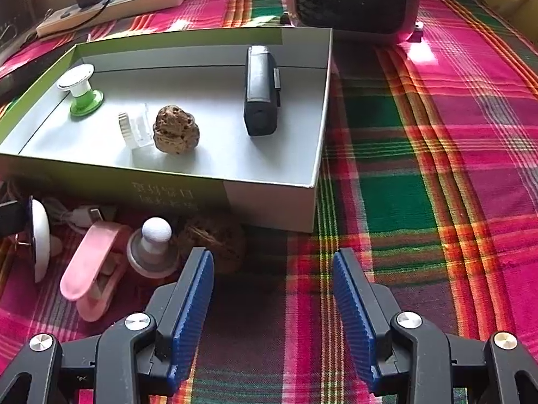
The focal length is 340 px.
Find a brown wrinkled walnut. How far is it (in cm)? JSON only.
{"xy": [176, 132], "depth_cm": 18.2}
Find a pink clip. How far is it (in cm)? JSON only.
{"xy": [82, 284], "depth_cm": 12.2}
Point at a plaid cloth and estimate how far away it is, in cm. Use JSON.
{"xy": [478, 191], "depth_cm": 16.3}
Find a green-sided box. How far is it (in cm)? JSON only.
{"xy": [261, 193], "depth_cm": 14.0}
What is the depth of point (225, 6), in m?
0.38
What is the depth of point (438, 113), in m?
0.21
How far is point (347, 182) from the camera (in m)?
0.18
